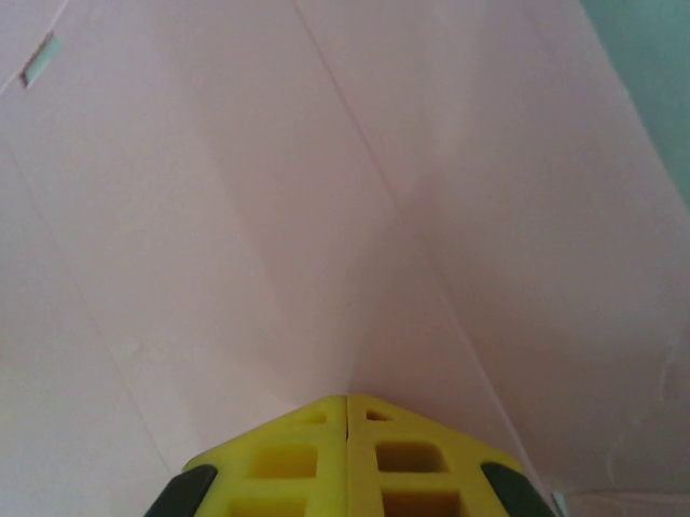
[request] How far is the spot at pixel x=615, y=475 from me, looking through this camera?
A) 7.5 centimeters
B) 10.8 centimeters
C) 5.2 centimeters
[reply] A
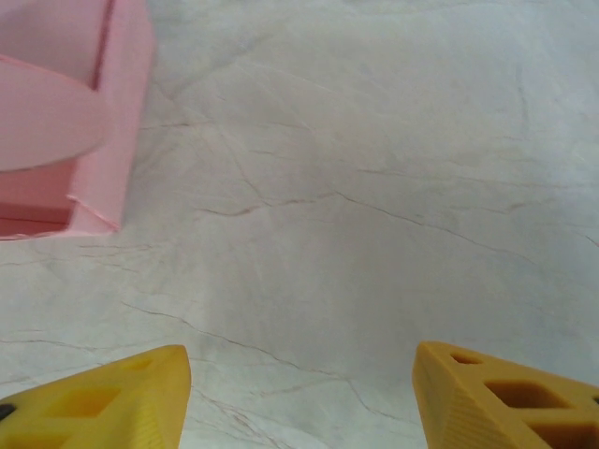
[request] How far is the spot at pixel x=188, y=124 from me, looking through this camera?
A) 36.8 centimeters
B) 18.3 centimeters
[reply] B
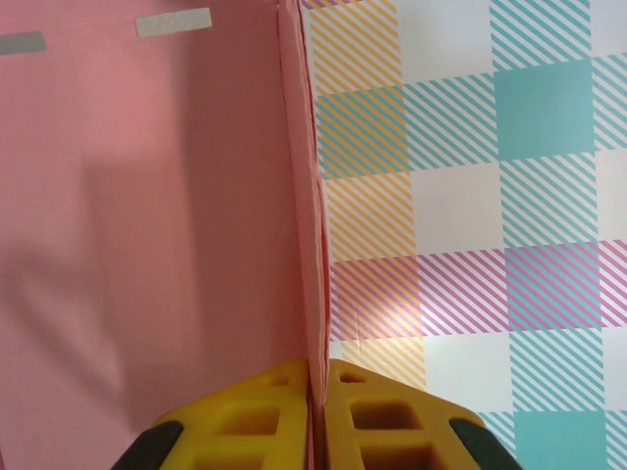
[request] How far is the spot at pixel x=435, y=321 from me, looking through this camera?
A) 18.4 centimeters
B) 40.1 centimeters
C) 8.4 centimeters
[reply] B
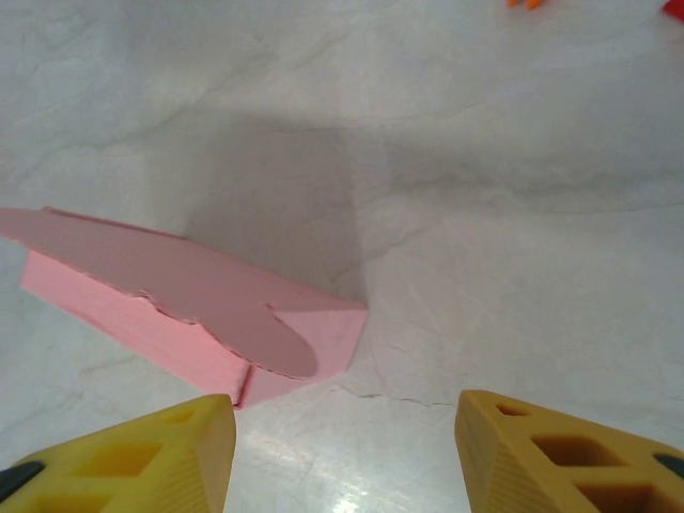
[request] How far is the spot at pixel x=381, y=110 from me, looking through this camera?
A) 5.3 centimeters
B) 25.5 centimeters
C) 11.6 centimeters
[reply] B
